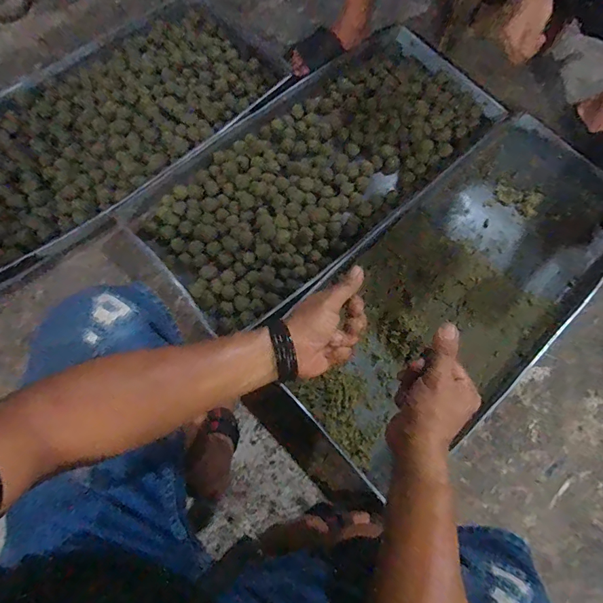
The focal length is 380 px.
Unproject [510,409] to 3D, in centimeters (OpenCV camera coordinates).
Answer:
(39.8, 20.5, 73.3)

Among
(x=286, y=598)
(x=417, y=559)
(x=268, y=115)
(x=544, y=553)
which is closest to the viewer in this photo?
(x=417, y=559)

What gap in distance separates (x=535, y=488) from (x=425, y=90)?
0.852 m

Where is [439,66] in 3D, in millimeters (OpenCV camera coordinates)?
(322, -547, 895)

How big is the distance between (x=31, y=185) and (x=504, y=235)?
99.0 cm

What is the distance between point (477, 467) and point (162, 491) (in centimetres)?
57.2

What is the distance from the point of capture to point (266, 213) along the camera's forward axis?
2.580ft

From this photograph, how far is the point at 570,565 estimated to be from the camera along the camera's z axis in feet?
2.164

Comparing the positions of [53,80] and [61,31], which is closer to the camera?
[53,80]

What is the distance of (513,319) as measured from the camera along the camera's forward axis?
2.432 ft

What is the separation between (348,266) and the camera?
29.83 inches

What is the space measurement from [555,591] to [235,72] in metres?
1.196

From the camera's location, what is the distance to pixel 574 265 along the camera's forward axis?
2.642ft

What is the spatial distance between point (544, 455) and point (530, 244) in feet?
1.395

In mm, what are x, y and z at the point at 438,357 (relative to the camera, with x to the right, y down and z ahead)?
(125, 51, 350)

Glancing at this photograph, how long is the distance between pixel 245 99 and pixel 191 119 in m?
0.133

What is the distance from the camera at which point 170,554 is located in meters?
0.387

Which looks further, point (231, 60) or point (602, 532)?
point (231, 60)

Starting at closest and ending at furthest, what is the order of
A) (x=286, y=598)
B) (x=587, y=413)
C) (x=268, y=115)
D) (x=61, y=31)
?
(x=286, y=598) < (x=587, y=413) < (x=268, y=115) < (x=61, y=31)

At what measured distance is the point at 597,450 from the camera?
2.351ft

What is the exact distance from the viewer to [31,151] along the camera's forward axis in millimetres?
802

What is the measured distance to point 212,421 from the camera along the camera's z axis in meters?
0.622

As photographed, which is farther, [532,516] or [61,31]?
[61,31]
